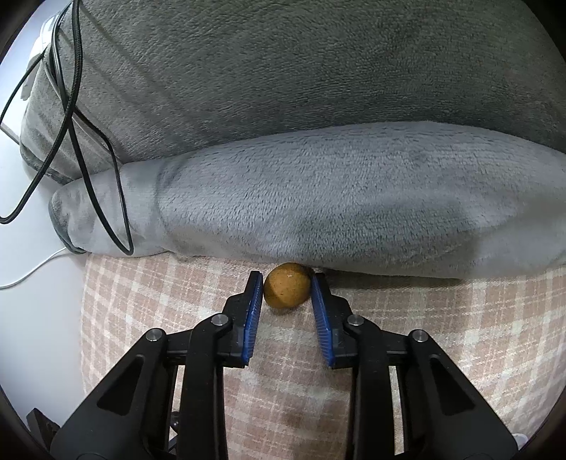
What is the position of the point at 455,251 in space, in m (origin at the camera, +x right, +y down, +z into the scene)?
(0.088, 0.014, 0.086)

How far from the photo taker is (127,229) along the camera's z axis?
142mm

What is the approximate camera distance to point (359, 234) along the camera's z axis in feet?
0.303

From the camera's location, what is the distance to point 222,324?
0.076m

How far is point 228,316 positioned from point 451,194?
4.37 inches

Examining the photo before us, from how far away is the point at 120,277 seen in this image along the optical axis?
0.194m

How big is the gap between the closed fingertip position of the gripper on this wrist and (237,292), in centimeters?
4.3

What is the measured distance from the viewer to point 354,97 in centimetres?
8.0

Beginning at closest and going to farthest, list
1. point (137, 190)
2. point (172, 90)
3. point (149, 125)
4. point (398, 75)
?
point (398, 75)
point (172, 90)
point (149, 125)
point (137, 190)

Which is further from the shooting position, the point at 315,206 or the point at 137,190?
the point at 137,190

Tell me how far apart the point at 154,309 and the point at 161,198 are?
11.6cm

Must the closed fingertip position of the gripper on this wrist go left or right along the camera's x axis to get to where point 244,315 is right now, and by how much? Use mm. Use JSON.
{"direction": "left", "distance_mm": 18}

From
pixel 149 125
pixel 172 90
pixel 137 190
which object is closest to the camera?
pixel 172 90

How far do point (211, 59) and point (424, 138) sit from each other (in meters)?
0.094

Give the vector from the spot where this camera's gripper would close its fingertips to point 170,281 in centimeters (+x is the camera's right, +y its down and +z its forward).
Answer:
(-10.2, 1.5, 4.1)

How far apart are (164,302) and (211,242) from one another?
9.4 centimetres

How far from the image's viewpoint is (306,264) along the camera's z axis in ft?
0.376

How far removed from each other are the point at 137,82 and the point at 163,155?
0.069 meters

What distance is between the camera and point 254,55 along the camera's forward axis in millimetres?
66

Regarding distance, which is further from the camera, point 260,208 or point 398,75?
point 260,208

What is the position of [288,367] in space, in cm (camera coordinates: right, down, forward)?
(0.2, 9.5, 12.0)

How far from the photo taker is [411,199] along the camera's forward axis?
0.082 meters

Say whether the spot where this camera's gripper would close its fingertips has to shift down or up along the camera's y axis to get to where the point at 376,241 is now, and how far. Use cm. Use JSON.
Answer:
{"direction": "up", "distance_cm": 2.8}

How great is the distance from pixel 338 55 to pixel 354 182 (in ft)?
0.173

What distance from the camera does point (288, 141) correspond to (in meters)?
0.092

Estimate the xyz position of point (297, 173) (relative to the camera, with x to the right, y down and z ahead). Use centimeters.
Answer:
(0.6, -2.2, 9.2)

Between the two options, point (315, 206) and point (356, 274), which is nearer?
point (315, 206)
